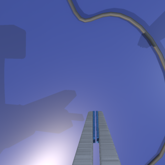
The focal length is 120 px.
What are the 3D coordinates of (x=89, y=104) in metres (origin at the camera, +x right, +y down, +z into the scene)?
(0.011, 0.031, 0.177)

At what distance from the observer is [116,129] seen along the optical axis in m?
0.171

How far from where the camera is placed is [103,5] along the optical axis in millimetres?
150

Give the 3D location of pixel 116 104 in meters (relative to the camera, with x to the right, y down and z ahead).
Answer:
(0.047, 0.031, 0.165)

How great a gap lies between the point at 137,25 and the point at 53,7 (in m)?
0.112

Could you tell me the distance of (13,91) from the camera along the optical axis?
215mm

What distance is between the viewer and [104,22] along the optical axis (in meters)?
0.152

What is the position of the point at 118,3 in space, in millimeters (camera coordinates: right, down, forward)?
(44, -93, 144)

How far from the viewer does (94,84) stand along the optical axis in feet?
0.557

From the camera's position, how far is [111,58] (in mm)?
157

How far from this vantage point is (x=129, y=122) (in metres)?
0.163

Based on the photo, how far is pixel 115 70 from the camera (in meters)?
0.158

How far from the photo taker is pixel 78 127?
0.189m
